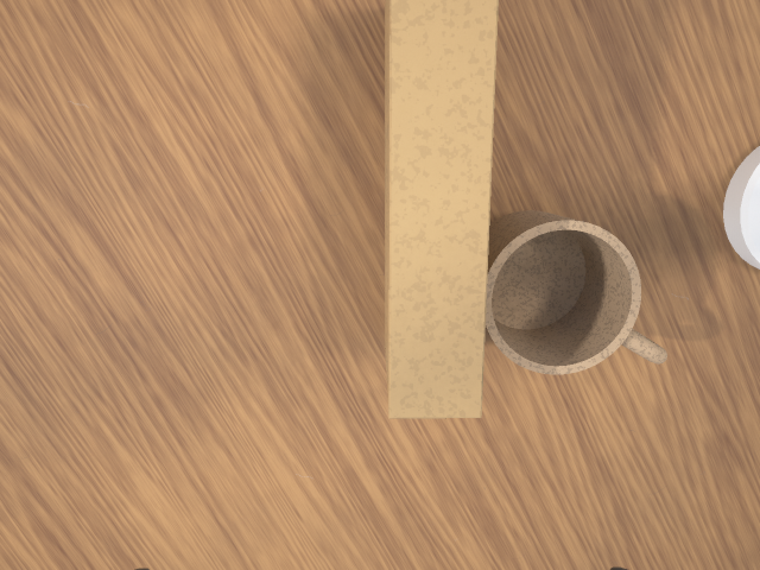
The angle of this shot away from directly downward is 13°.
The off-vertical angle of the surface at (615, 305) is 1°.
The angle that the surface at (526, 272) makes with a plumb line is 90°.
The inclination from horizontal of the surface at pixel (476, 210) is 0°.
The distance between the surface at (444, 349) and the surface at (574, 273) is 14.5 centimetres.
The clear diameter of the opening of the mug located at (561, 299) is 7.3 centimetres.
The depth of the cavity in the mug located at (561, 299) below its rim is 6.3 centimetres.
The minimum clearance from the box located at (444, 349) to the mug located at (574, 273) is 0.7 centimetres.
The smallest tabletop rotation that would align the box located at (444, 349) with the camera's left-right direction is 90°.
